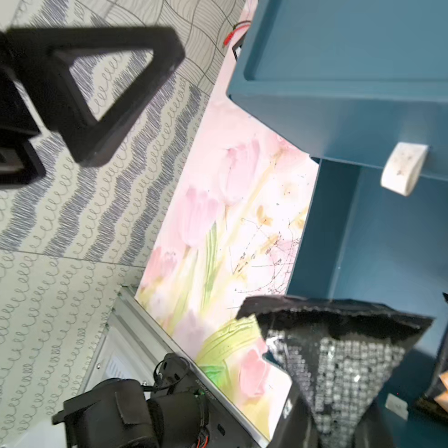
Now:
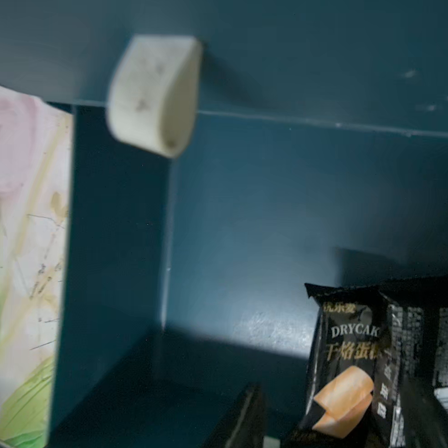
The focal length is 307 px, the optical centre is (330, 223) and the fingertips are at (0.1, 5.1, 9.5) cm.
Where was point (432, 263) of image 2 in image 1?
out of view
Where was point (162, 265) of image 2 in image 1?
[335, 264]
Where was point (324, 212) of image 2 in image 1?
out of view
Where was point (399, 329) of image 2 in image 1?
out of view
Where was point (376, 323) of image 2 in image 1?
out of view
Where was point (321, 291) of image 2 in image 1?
out of view
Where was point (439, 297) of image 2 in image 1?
out of view
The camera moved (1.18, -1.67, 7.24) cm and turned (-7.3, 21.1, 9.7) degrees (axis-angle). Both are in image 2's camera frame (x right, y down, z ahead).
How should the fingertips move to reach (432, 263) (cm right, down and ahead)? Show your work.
Match in image 1: out of view, so can't triangulate
Depth by eye ≈ 15.3 cm
Right of the camera ≈ 5.1 cm
Down from the camera ≈ 1.8 cm
Offset = (right, down, depth) - fingertips = (5.1, 1.8, 15.3) - (0.1, 5.1, 9.5) = (5.0, -3.3, 5.8) cm
Between the fingers? no
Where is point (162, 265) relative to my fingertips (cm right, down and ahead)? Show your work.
Match in image 1: (335, 264)
Lens distortion: small
Corrected for the turn = (335, 264) rotated by (7.3, -21.1, -9.7) degrees = (222, 234)
Parallax in x = 222 - 162 = 60 px
Pixels from centre = 222 - 330 = -108 px
Depth = (focal length × move right - pixels from centre × move ahead) / parallax = (307 × 1.18 - (-108) × 7.24) / 60 = (362.26 - (-781.92)) / 60 = 1144.18 / 60 = 19.1 cm
Right of the camera ≈ -10.5 cm
Down from the camera ≈ 2.4 cm
Offset = (right, down, depth) - fingertips = (-10.5, 2.4, 19.1) - (0.1, 5.1, 9.5) = (-10.6, -2.7, 9.6) cm
Between the fingers? no
